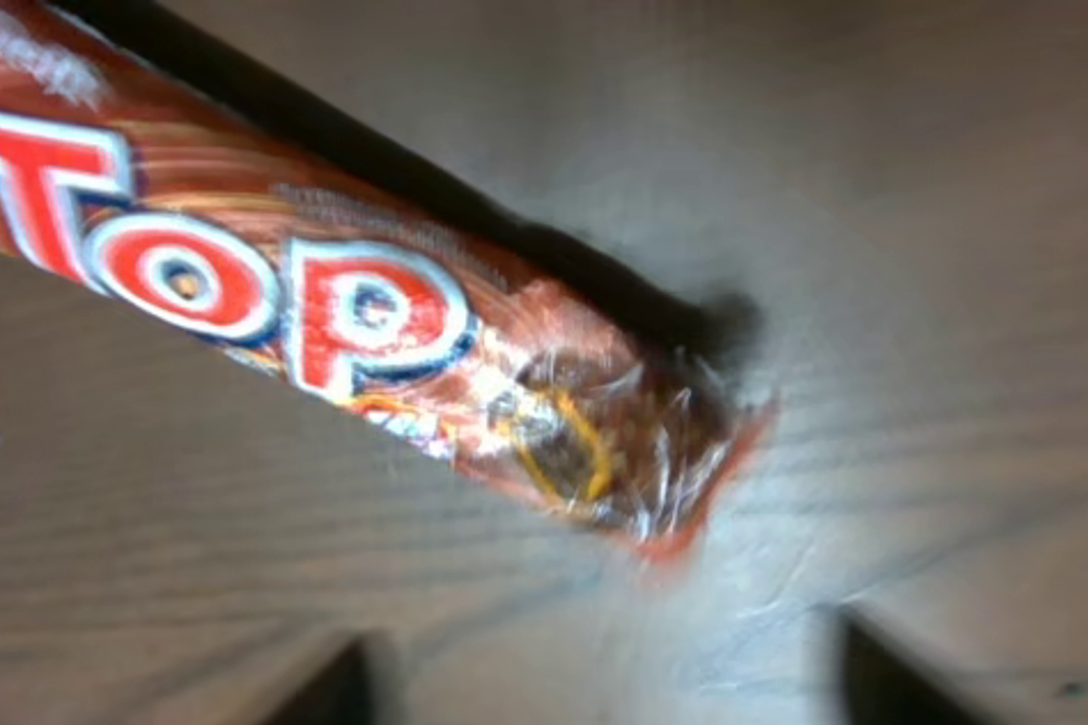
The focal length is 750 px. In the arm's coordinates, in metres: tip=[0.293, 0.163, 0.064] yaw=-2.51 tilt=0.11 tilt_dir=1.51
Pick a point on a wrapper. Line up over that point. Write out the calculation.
Wrapper: at (88, 168)
Going straight down, the gripper lands at: (604, 452)
Offset right in the image ≈ -0.083 m
Offset up in the image ≈ 0.053 m
Image right, in the arm's axes = (cos(yaw), sin(yaw)) = (cos(-2.51), sin(-2.51)) = (-0.807, -0.590)
Image up, in the arm's axes = (-sin(yaw), cos(yaw)) = (0.590, -0.807)
Move = offset right * image right + offset up * image up = -0.083 * (-0.807, -0.590) + 0.053 * (0.590, -0.807) = (0.098, 0.006) m
Target = tip + move = (0.293, 0.163) + (0.098, 0.006) = (0.391, 0.169) m
Distance to move = sqrt(0.098^2 + 0.006^2) = 0.098 m
Lined up before the move (within 0.02 m)? 0.098 >= 0.02, so no
